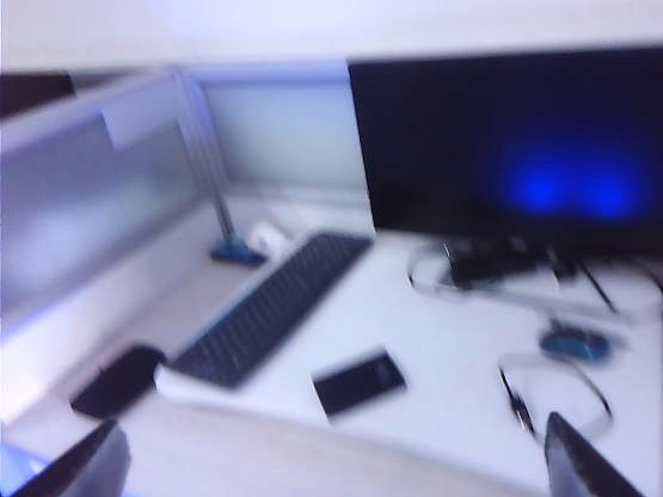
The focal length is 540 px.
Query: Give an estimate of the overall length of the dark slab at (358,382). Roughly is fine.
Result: 12 centimetres
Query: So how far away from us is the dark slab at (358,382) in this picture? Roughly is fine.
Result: 77 centimetres
